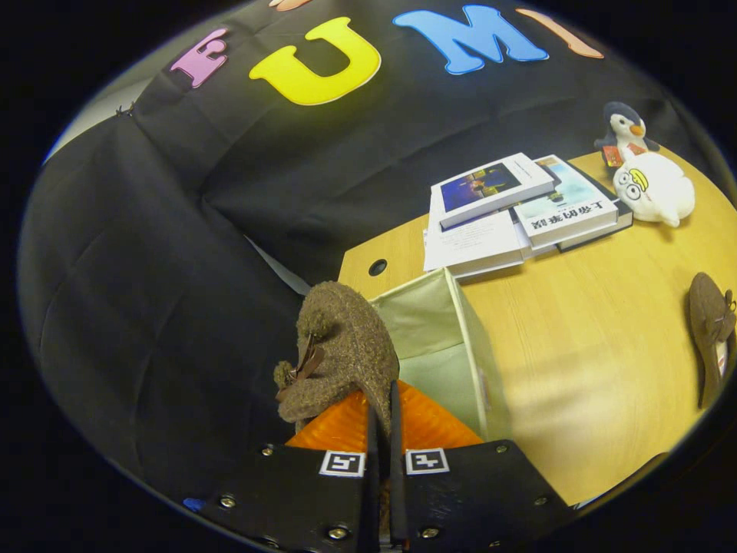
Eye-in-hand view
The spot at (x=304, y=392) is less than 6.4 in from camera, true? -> yes
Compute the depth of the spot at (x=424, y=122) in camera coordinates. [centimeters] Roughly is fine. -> About 53 cm from the camera.
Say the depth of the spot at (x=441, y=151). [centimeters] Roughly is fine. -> The spot at (x=441, y=151) sits about 58 cm away.
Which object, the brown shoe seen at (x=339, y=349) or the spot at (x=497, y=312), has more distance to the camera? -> I'd go with the spot at (x=497, y=312).
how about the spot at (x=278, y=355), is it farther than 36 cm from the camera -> yes
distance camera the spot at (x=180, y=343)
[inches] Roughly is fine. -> 22 in from the camera.
